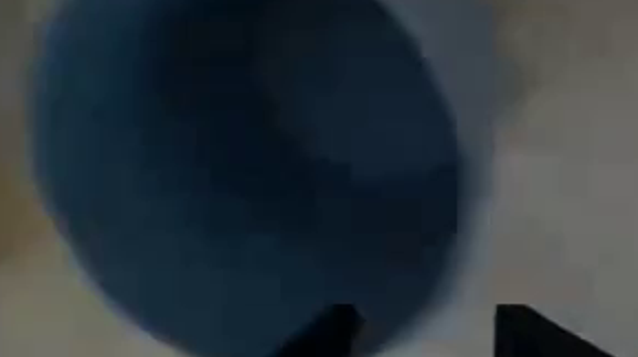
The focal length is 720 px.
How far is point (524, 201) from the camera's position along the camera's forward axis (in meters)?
0.213

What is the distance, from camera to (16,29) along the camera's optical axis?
258 mm

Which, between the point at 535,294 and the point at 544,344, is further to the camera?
the point at 535,294

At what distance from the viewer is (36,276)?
0.977 feet

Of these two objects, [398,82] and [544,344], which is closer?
[544,344]

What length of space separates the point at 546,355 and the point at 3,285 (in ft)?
0.904

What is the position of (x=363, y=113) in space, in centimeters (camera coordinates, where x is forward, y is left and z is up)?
(21.4, -1.3, 1.9)

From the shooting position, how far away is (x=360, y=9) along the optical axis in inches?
8.07

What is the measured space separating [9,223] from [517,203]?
200mm

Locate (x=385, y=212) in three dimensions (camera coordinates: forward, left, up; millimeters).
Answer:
(210, -20, -10)

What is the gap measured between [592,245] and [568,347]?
133 mm

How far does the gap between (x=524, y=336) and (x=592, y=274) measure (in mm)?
135

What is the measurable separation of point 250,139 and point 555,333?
13.7 cm

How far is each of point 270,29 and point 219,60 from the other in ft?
0.058

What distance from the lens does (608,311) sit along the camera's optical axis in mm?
215

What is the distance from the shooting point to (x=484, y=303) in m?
0.229

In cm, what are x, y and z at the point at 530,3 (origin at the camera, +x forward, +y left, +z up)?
(19.4, -5.8, 4.8)

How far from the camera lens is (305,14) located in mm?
209

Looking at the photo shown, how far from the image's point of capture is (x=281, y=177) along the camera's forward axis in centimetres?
21.7

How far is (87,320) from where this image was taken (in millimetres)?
297
